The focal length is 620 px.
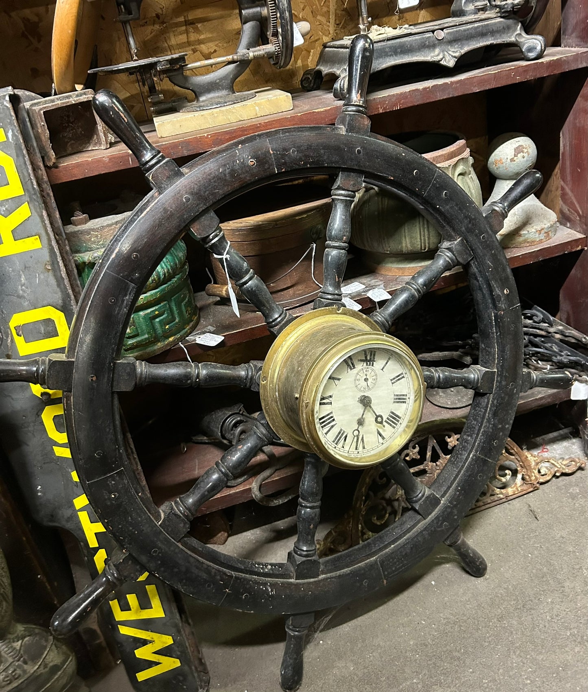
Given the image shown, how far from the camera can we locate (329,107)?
4.22 feet

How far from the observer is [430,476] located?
1608 mm

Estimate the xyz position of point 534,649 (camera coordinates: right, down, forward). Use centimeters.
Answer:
(52, 66, 136)

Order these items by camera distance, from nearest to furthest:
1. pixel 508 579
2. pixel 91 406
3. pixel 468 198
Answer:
pixel 91 406
pixel 468 198
pixel 508 579

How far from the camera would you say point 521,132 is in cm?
178

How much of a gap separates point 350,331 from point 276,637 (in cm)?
84

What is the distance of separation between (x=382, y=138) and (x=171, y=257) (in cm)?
48

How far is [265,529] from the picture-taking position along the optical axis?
1788 millimetres

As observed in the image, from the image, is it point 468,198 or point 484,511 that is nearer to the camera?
point 468,198

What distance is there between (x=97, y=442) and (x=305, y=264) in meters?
0.64

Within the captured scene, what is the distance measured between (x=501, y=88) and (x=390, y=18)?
15.4 inches

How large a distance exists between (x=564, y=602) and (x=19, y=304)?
4.41 feet

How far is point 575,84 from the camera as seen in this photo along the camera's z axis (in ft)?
5.05

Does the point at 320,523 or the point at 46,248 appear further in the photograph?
the point at 320,523

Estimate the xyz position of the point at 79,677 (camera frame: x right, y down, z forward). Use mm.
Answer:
(-514, 796, 1498)

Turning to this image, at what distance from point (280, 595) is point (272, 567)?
56mm

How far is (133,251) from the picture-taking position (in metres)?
1.03

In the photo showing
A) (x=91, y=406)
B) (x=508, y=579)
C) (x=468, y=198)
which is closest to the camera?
(x=91, y=406)

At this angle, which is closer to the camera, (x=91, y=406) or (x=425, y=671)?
(x=91, y=406)

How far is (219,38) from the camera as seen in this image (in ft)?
5.11

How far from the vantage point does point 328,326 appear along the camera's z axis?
3.71 ft

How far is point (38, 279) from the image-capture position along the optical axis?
1136 millimetres

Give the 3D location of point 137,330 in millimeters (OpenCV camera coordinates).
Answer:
(-318, -31, 1268)
